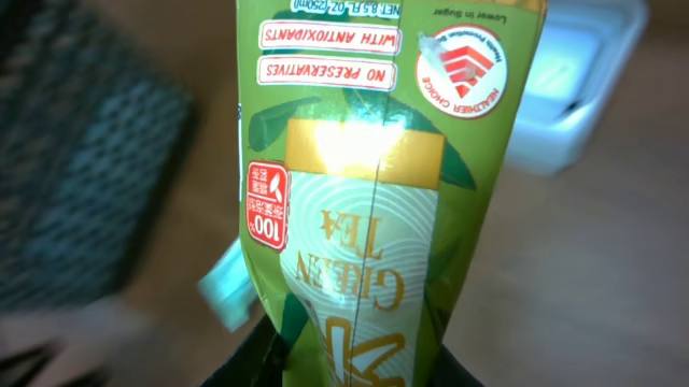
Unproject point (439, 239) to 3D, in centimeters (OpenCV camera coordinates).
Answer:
(1.7, 0.8, 6.0)

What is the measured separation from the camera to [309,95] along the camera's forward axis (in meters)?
0.06

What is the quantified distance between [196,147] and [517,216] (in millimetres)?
465

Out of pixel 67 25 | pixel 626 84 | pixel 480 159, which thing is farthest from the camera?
pixel 67 25

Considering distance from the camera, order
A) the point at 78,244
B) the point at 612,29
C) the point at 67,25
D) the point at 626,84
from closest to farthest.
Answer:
the point at 612,29
the point at 626,84
the point at 67,25
the point at 78,244

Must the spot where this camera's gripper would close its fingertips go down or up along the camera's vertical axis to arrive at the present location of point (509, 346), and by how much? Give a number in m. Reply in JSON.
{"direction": "down", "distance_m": 0.100}

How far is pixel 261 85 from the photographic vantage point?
65mm

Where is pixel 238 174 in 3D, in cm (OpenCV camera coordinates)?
(-14.6, -2.5, 49.7)

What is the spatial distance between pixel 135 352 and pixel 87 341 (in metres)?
0.10

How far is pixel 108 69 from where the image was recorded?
16.54 inches

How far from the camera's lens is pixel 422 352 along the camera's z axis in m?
0.06

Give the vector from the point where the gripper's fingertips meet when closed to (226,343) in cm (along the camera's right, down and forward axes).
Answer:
(-13.6, 14.6, 31.9)

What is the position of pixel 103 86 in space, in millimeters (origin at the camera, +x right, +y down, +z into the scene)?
(-288, -128, 420)

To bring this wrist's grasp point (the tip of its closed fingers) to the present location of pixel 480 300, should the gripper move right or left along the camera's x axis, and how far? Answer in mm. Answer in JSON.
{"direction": "right", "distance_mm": 130}

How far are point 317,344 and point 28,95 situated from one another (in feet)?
1.47

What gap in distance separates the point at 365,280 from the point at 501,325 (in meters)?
0.30

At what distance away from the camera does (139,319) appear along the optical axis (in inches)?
18.93

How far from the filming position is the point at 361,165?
0.197 feet

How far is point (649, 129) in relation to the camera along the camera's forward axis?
0.31 m

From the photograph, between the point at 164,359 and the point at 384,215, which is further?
the point at 164,359

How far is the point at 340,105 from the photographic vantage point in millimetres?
61

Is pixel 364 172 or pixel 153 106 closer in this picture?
pixel 364 172

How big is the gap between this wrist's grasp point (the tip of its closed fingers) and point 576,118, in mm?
281

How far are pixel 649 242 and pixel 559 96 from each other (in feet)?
0.47

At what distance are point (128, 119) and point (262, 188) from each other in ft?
1.57

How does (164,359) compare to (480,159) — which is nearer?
(480,159)

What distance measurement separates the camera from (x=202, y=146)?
54.8cm
